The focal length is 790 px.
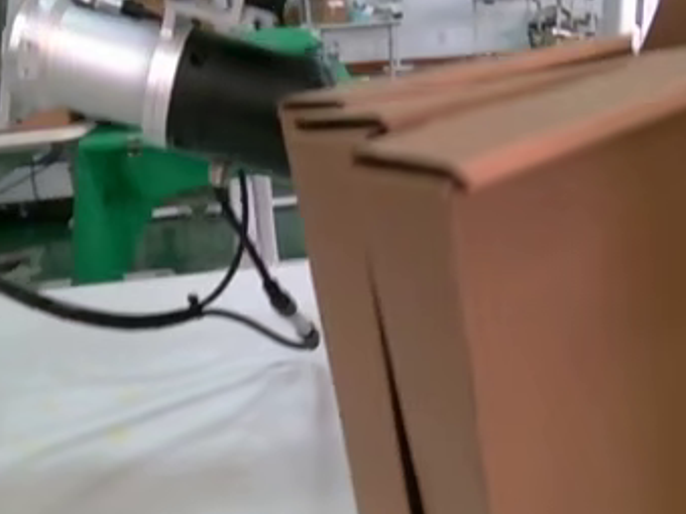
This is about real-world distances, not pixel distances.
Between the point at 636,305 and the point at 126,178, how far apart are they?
143.9cm

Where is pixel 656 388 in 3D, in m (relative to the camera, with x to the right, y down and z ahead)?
(0.130, 0.054, 0.315)

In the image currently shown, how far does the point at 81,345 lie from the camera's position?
0.682 metres

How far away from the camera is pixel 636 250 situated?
0.978ft

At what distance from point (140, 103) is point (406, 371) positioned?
11.31 inches

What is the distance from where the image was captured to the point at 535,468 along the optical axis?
0.289 m

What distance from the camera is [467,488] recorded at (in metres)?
0.223

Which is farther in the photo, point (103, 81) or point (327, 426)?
point (327, 426)

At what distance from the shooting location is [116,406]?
0.582 metres

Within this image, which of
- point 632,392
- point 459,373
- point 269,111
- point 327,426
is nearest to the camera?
point 459,373

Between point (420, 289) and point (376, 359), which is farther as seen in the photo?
point (376, 359)

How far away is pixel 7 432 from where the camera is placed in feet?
1.833

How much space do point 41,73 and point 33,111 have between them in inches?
1.30

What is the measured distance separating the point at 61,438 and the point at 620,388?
0.392 metres

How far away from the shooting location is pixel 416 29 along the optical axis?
614.5cm

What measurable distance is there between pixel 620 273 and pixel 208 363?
1.342ft

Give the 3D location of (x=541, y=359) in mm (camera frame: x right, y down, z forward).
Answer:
(73, 38, 282)

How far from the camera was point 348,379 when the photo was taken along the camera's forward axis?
0.954 feet

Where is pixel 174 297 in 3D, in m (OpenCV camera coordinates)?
(-0.159, 0.040, 0.769)

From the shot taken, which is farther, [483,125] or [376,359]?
[376,359]

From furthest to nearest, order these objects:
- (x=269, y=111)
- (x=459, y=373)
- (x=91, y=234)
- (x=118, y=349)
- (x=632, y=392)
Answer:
(x=91, y=234)
(x=118, y=349)
(x=269, y=111)
(x=632, y=392)
(x=459, y=373)

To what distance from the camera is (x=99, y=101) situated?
1.517ft

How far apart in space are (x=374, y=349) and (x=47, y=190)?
303.7 cm
